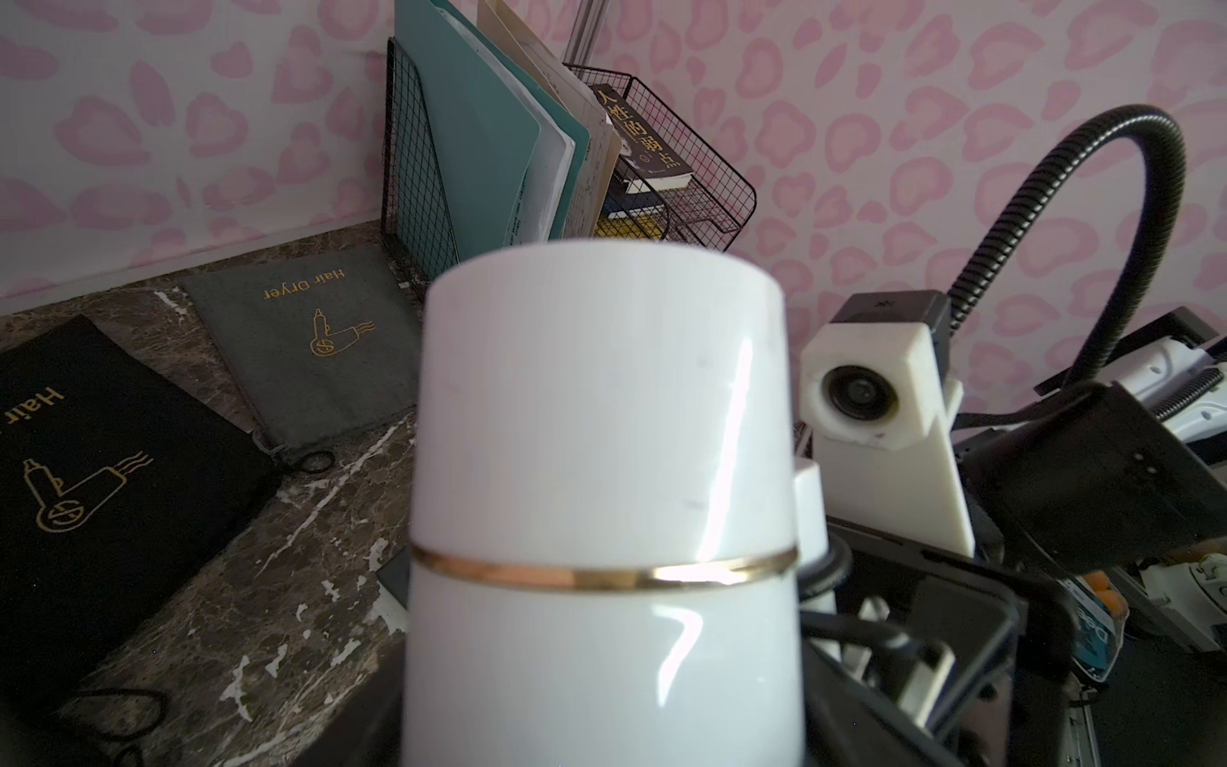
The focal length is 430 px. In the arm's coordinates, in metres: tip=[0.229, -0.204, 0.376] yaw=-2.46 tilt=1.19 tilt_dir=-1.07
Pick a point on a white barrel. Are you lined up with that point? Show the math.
White barrel: at (598, 464)
Where the gripper would land, going straight down: (599, 625)
Offset right in the picture ≈ -0.021 m
Offset up in the picture ≈ 0.008 m
Picture right, in the arm's axes = (cos(yaw), sin(yaw)) = (cos(-2.46), sin(-2.46)) = (-0.777, -0.630)
Picture up, in the arm's axes = (-sin(yaw), cos(yaw)) = (0.630, -0.777)
Move = offset right × picture right + offset up × picture up = -0.021 × (-0.777, -0.630) + 0.008 × (0.630, -0.777) = (0.021, 0.007) m
New position = tip + move = (0.229, -0.204) + (0.021, 0.007) = (0.250, -0.197) m
Distance to move = √(0.021² + 0.007²) = 0.022 m
Lined up (within 0.02 m)? 0.022 ≥ 0.02, so no
